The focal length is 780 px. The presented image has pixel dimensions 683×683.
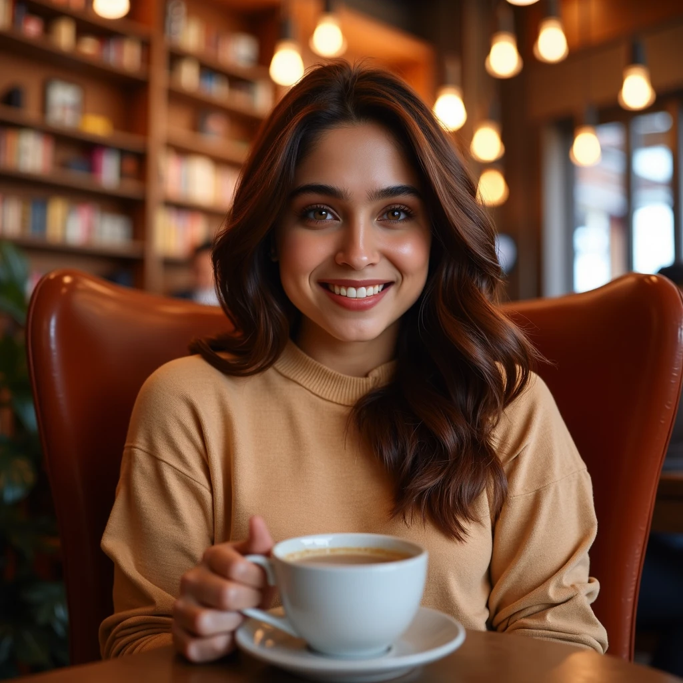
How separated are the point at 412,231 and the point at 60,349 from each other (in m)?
0.59

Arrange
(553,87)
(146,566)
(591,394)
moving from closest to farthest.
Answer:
(146,566) < (591,394) < (553,87)

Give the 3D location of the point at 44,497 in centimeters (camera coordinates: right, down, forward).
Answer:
(-100, 52, 263)

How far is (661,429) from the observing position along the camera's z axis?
3.77 feet

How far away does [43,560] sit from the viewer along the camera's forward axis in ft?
8.34

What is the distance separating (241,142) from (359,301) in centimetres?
470

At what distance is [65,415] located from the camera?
1247mm

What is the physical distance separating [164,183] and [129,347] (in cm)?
399

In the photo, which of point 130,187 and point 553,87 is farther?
point 553,87

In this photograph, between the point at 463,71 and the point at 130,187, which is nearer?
the point at 130,187

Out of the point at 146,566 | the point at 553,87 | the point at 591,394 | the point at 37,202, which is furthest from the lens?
the point at 553,87

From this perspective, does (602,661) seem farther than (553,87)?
No

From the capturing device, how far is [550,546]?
106 centimetres

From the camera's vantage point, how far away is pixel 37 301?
126cm

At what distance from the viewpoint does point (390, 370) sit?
1306 mm

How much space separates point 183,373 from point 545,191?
17.0ft

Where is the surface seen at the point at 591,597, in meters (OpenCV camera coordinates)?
(0.34, 0.35, 1.05)

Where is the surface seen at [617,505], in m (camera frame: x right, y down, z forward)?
(0.41, 0.24, 1.15)

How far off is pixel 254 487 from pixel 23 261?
5.36ft

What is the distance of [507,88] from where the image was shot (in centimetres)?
613

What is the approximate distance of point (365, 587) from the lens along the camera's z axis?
563 millimetres

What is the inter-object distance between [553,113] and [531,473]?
17.0 feet

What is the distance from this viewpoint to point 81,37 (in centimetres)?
473
